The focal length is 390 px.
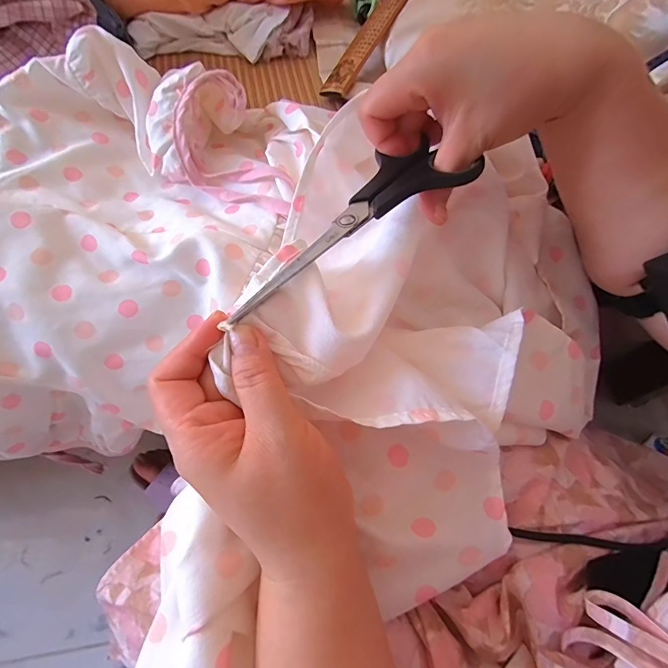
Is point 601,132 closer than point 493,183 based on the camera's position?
Yes

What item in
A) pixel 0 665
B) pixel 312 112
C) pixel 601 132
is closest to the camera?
pixel 601 132

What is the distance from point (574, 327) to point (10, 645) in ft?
2.543

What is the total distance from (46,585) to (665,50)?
0.924m

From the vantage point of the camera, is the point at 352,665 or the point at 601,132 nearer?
the point at 352,665

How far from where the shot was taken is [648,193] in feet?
0.724

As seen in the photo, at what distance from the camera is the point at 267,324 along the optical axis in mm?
175

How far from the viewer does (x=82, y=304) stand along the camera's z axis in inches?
10.45

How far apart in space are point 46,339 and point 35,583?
0.505 meters

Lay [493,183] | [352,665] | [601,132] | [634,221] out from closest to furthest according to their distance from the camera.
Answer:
[352,665], [601,132], [634,221], [493,183]

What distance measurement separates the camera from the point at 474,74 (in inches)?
7.46

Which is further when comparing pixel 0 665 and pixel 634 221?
pixel 0 665

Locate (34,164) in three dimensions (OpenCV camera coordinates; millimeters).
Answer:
(-229, -130, 297)

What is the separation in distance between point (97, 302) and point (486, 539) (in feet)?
0.938

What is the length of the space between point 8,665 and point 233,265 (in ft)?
2.143

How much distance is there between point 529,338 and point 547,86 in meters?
0.135

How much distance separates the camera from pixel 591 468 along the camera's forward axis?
0.278m

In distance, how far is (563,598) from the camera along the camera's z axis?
0.747 ft

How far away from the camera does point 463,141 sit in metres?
0.208

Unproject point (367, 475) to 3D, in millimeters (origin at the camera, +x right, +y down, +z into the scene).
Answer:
(18, 78, 213)

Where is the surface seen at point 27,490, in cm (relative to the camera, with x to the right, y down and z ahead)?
(-48.4, 24.7, 61.3)

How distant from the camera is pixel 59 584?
0.546 meters

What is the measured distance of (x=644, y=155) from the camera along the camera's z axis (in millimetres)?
213
